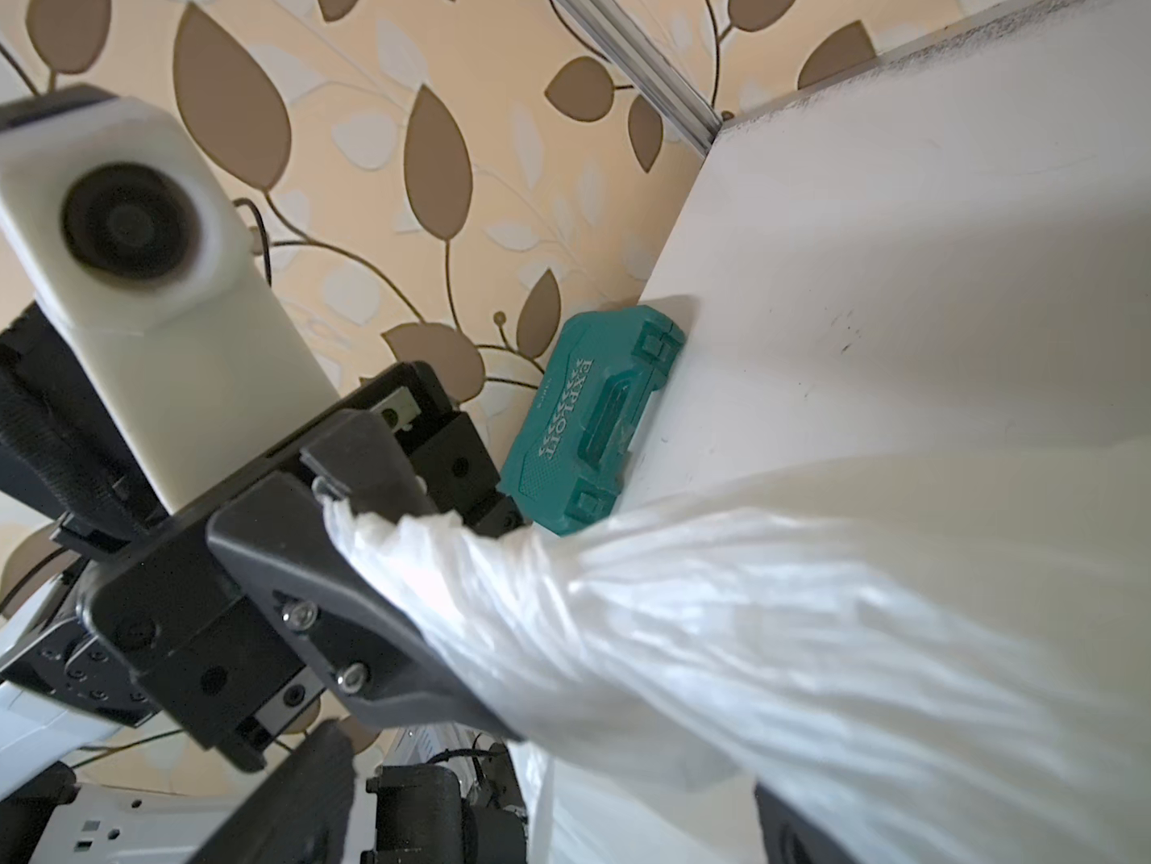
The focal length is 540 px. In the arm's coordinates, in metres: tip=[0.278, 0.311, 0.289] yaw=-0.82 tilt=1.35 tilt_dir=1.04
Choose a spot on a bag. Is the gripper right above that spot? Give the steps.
Bag: at (429, 553)
Going straight down, the gripper lands at: (547, 751)
Offset right in the image: about 0.016 m (measured parallel to the ground, though from here the point appears left of the landing spot)
Offset up in the image: about 0.017 m
Image right, in the arm's axes = (cos(yaw), sin(yaw)) = (cos(-0.82), sin(-0.82)) = (0.682, -0.731)
Image up, in the arm's axes = (-sin(yaw), cos(yaw)) = (0.731, 0.682)
Move = offset right * image right + offset up * image up = 0.016 * (0.682, -0.731) + 0.017 * (0.731, 0.682) = (0.023, 0.000) m
Target = tip + move = (0.278, 0.311) + (0.023, 0.000) = (0.301, 0.311) m
Distance to move = sqrt(0.023^2 + 0.000^2) = 0.023 m
Lined up (within 0.02 m)? 0.023 >= 0.02, so no
